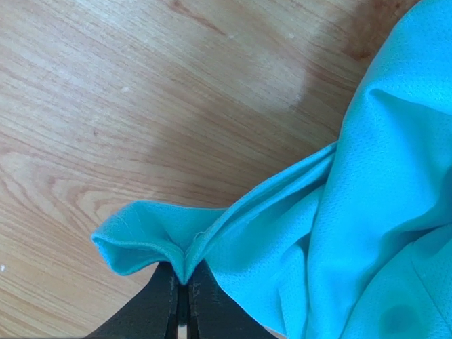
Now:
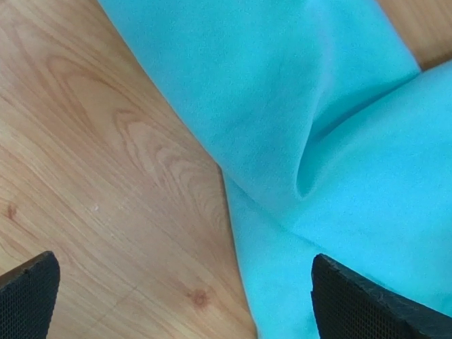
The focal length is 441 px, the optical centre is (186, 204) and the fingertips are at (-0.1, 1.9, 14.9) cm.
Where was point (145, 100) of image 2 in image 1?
[7, 122]
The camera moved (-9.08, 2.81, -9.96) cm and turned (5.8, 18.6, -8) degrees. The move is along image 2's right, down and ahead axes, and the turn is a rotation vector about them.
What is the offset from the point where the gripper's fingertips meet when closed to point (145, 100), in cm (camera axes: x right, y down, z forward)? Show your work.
Same point in image 1: (7, 122)
Lens distortion: small
Without the rotation = (7, 122) rotated by (-5.8, -18.6, 8) degrees = (-173, 115)
Parallax in x = -173 - 145 = -318 px
Pixels from centre = -173 - 186 = -359 px
Depth = (focal length * move right - pixels from centre * move ahead) / parallax = (441 * (-9.08) - (-359) * (-9.96)) / (-318) = (-4004.28 - 3575.64) / (-318) = -7579.92 / (-318) = 23.8 cm
Right of the camera = (x - centre x) * depth / focal length = (145 - 186) * 23.8 / 441 = -2.2 cm
Down from the camera = (y - centre y) * depth / focal length = (100 - 204) * 23.8 / 441 = -5.6 cm
From the fingertips = (right, down, depth) - fingertips = (-2.2, -5.6, 23.8) - (-0.1, 1.9, 14.9) = (-2.1, -7.5, 8.9) cm
Between the fingers? no
